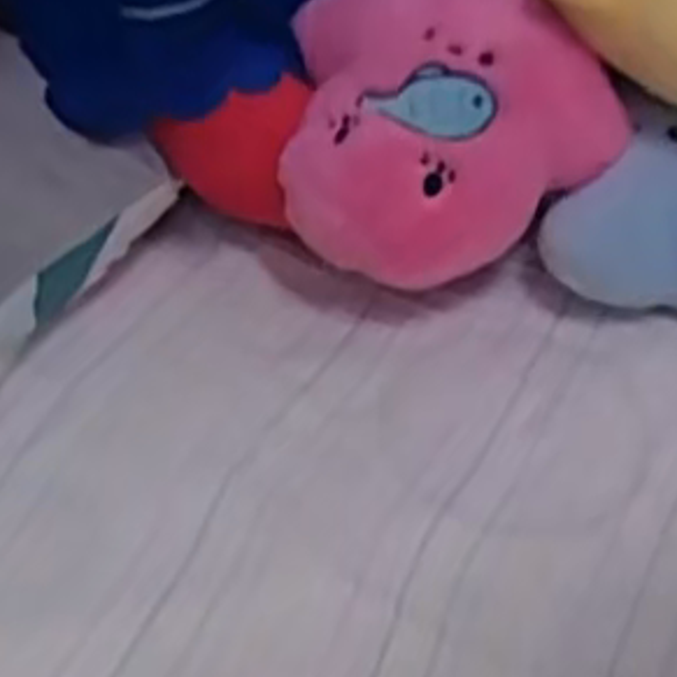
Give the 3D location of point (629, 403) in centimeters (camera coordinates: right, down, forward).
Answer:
(15.1, 3.4, 74.4)

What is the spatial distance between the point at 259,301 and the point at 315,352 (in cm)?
4.8

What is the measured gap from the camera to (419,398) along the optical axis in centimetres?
73.7

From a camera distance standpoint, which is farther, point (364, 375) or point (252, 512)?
point (364, 375)

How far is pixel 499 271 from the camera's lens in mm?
810

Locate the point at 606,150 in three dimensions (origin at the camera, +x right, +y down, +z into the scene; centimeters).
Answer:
(14.2, -10.0, 76.0)

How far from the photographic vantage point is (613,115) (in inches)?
30.00

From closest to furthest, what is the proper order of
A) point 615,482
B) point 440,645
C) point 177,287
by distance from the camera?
point 440,645, point 615,482, point 177,287

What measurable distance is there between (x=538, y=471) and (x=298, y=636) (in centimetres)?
15.5

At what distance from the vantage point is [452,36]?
2.442 ft

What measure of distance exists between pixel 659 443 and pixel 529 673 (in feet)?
0.541

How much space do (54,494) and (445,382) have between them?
0.666 ft

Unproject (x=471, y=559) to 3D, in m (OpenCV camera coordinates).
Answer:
(0.060, 0.100, 0.655)

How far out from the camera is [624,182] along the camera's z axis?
76.3 centimetres

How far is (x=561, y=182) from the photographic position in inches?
30.00

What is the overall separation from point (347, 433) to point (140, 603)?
0.495 feet

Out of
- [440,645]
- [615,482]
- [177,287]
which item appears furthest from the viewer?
[177,287]

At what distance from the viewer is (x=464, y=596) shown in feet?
2.097

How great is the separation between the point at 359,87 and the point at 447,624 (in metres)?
0.282

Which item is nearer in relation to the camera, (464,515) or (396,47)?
(464,515)

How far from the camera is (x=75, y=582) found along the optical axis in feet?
2.114

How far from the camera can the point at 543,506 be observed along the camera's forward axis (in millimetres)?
684
